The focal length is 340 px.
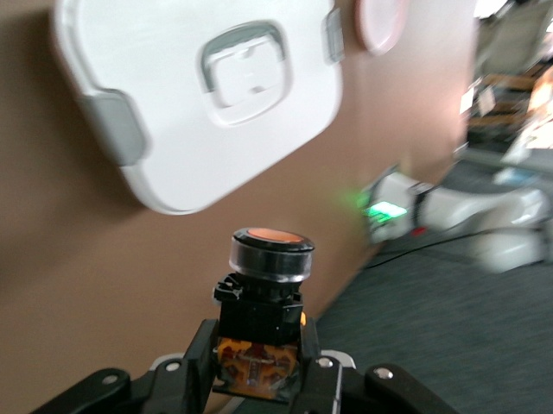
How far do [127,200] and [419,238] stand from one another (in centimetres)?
103.2

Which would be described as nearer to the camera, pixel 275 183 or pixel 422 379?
pixel 275 183

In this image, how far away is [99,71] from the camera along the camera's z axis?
0.27 meters

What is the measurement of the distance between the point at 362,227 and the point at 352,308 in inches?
9.75

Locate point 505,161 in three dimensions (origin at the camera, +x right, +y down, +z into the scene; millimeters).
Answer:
(947, -206, 1388)

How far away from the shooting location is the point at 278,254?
5.39 inches

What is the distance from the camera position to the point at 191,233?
22.37 inches

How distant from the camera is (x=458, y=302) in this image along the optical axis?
97.0 cm

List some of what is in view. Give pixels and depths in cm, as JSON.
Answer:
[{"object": "switch", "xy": [269, 258], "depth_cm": 13.7}, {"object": "box", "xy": [200, 96], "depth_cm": 34.1}]

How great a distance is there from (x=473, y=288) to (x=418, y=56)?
709 millimetres

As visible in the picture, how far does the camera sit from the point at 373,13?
0.75 m

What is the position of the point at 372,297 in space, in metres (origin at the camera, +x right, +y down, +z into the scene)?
(0.288, 0.267, 1.033)

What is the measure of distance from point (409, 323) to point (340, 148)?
532mm

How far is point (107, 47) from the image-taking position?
10.58 inches

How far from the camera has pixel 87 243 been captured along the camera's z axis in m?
0.45

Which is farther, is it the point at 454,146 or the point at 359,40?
the point at 454,146

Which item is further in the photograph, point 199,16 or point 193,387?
point 199,16

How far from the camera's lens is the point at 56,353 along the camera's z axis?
0.46 m
